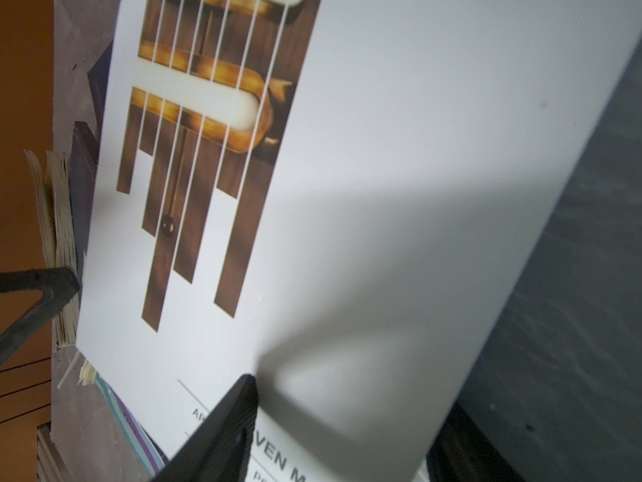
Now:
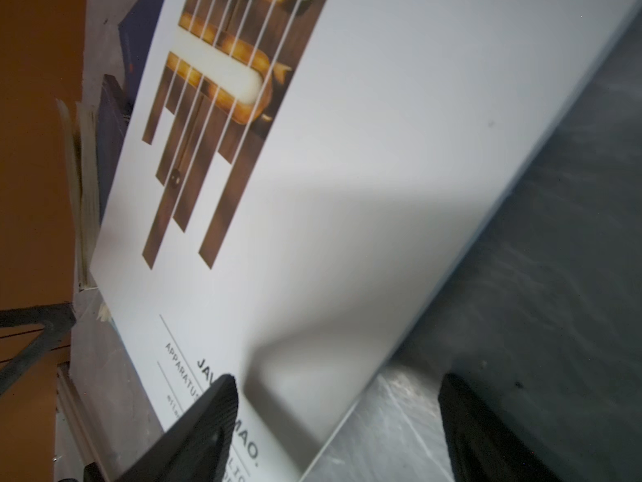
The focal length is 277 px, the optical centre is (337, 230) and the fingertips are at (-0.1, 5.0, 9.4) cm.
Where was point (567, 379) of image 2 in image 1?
[579, 420]
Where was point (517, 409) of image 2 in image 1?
[530, 454]
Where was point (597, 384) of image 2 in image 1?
[609, 424]
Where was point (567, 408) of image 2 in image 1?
[582, 451]
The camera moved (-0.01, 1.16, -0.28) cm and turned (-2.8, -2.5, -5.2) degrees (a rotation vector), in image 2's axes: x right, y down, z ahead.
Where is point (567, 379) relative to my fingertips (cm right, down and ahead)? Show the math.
Match in image 1: (579, 420)
Lens distortion: small
Corrected for the turn = (579, 420) rotated by (2.8, 2.5, 5.2) degrees = (574, 429)
Shift in y = 429 - 379 = 50 px
Pixels from centre = 429 - 230 = 199 px
Depth = (focal length * move down - pixels from centre * move ahead) / shift = (277 * 1.16 - 199 * (-0.28)) / 50 = (321.32 - (-55.72)) / 50 = 377.04 / 50 = 7.5 cm
Right of the camera ~ 6.3 cm
Down from the camera ~ 3.8 cm
From the fingertips = (right, down, depth) - fingertips = (6.3, 3.8, 7.5) - (-0.1, 5.0, 9.4) = (6.4, -1.2, -1.9) cm
Between the fingers? no
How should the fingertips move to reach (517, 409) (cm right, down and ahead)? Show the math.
Match in image 1: (530, 454)
Lens distortion: small
Corrected for the turn = (530, 454) rotated by (2.8, 2.5, 5.2) degrees = (520, 455)
Shift in y = 455 - 409 = 46 px
Pixels from centre = 455 - 230 = 225 px
Depth = (focal length * move down - pixels from centre * move ahead) / shift = (277 * 1.16 - 225 * (-0.28)) / 46 = (321.32 - (-63)) / 46 = 384.32 / 46 = 8.4 cm
Right of the camera ~ 5.5 cm
Down from the camera ~ 5.1 cm
From the fingertips = (right, down, depth) - fingertips = (5.5, 5.1, 8.4) - (-0.1, 5.0, 9.4) = (5.6, 0.1, -1.0) cm
Between the fingers? no
